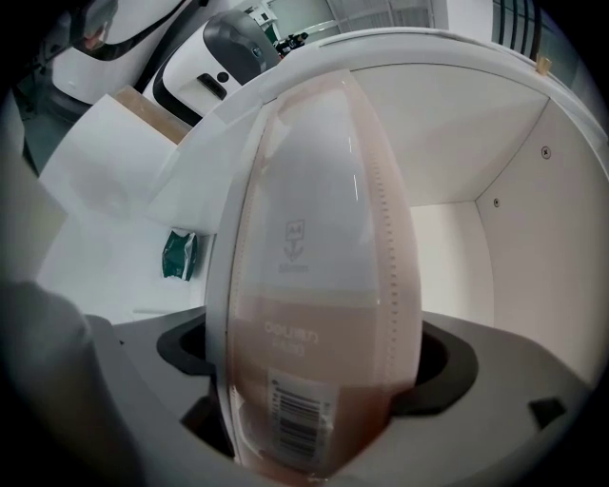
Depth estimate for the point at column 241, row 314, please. Close to 3 in.
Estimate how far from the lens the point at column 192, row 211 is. Its depth is about 12 in.
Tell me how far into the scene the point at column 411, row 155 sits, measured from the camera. The camera is 5 in from the point at column 411, row 155.
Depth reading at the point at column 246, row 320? Roughly 3 in from the viewpoint.
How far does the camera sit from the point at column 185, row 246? Its depth is about 14 in.
